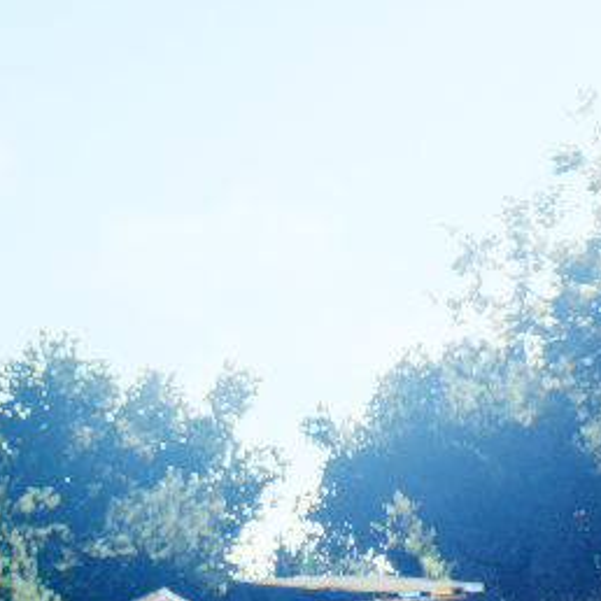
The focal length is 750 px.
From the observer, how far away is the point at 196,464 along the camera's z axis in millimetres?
53505

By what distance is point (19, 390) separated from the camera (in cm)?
5130

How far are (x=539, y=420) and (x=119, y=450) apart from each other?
45.5m

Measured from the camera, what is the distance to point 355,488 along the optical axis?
83.3m

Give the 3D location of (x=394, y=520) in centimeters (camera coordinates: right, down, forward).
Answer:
(840, 1824, 6700)

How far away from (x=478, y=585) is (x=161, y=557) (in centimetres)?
1837

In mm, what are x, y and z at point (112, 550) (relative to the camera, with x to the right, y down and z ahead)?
(-10450, 13905, 46607)

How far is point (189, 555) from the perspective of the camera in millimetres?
43490

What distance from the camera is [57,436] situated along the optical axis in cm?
4966

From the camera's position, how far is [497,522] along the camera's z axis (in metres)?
77.7

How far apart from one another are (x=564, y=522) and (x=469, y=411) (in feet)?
50.4

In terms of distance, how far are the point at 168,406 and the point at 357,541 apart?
108 ft

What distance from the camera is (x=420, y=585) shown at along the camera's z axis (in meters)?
35.9

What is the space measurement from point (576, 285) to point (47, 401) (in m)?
35.5

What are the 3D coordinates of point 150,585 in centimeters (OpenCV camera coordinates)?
(-792, 1516, 4463)

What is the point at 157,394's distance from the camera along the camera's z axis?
55897 millimetres

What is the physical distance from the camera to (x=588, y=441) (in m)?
78.3
